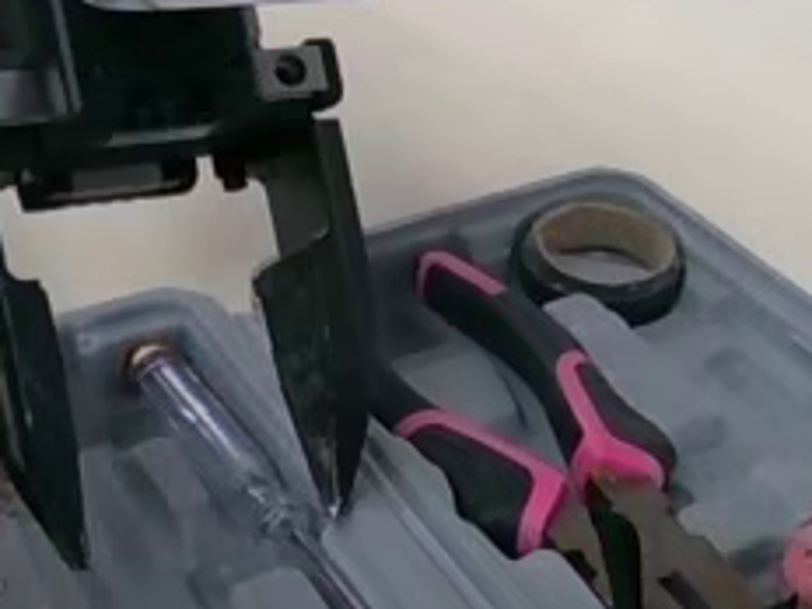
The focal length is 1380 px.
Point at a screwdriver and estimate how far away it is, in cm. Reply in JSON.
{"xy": [222, 449], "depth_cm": 29.7}
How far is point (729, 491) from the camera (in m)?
0.287
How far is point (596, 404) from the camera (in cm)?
29.5
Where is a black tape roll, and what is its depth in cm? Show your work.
Location: (565, 232)
Opposite edges: (516, 239), (683, 277)
Size in the image = √((683 - 516)² + (277 - 239)²) = 171 px
Physical size ≈ 4.3 cm
Distance from the camera = focal length × physical size / size in the image = 1380 × 4.3 / 171 = 34.7 cm
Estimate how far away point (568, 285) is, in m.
0.338
